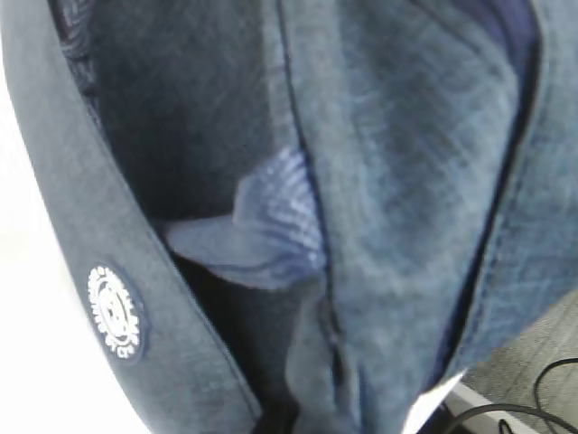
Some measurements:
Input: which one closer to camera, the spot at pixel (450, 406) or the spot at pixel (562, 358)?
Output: The spot at pixel (450, 406).
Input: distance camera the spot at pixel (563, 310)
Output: 101 centimeters.
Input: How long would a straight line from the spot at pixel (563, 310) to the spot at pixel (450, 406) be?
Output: 56 centimeters.
